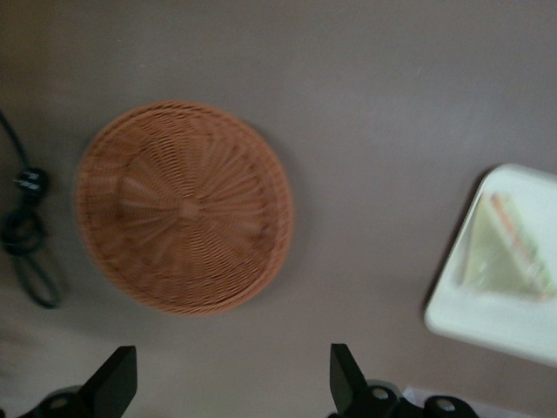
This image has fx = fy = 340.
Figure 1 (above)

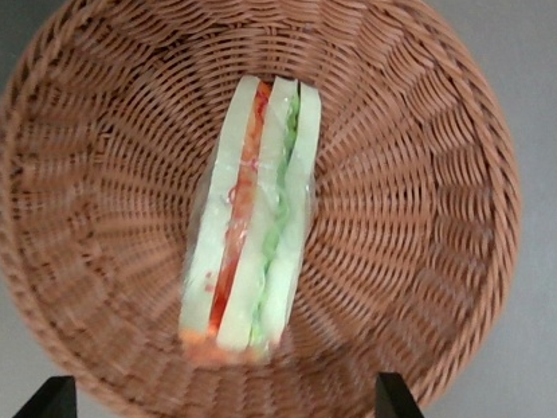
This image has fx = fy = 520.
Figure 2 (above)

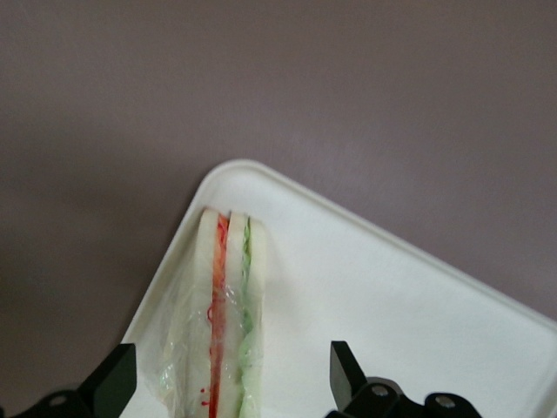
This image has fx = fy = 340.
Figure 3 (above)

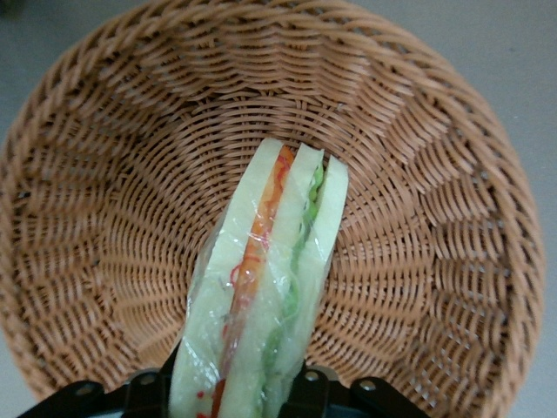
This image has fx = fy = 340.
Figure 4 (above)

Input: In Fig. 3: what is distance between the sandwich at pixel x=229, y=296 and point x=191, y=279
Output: about 1 inch
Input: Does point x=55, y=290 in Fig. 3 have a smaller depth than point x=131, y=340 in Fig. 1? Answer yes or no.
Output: yes
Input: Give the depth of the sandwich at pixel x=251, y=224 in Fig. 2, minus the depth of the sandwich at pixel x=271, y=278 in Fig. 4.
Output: 5 inches
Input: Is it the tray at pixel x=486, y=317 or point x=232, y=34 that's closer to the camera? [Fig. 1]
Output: point x=232, y=34
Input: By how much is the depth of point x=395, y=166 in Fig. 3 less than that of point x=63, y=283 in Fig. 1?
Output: 10 inches
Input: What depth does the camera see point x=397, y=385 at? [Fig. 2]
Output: about 5 inches
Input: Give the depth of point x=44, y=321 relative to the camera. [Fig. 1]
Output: about 21 inches
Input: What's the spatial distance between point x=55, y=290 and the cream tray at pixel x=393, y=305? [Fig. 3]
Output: about 10 inches
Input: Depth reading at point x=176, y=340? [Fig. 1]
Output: about 21 inches
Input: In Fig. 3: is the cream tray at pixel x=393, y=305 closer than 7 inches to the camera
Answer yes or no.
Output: no
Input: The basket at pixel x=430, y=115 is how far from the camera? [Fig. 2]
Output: about 11 inches
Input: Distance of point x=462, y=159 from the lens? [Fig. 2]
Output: about 11 inches
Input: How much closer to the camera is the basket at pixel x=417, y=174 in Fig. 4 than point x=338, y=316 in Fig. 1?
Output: 13 inches
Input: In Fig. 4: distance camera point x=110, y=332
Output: about 9 inches
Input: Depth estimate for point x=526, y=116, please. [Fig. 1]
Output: about 18 inches
